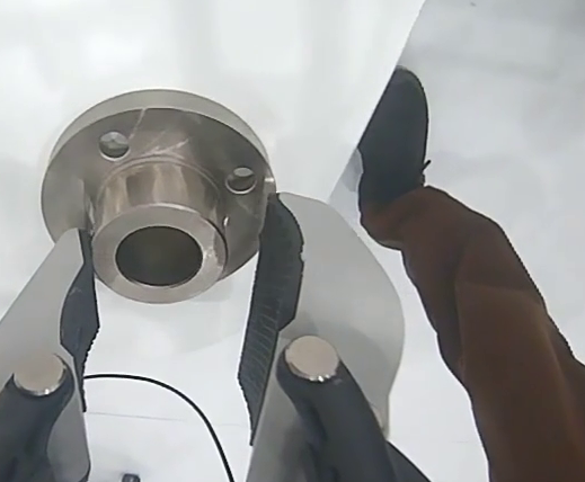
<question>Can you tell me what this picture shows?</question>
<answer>A two-fingered gripper with dark ridged pads reaches around a round metal flange on a white surface, while a person's leg in brown trousers and a dark shoe is visible off to the right.</answer>
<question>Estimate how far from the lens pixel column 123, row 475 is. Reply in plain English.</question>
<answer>The distance between the camera and pixel column 123, row 475 comes out to 1.372 m.</answer>
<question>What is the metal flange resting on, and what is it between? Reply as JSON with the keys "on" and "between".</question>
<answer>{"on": "white surface", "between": "the two gripper fingers"}</answer>
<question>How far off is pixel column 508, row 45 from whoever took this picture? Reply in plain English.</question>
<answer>From the lens, pixel column 508, row 45 is about 0.829 m away.</answer>
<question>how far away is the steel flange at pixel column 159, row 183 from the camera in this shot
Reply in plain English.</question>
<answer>In this image, the depth of the steel flange at pixel column 159, row 183 is roughly 0.113 m.</answer>
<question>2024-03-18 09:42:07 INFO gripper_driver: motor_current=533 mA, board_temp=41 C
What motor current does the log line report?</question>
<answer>533 mA</answer>
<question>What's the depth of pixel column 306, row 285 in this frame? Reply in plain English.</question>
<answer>The z-distance from the camera to pixel column 306, row 285 is 0.102 m.</answer>
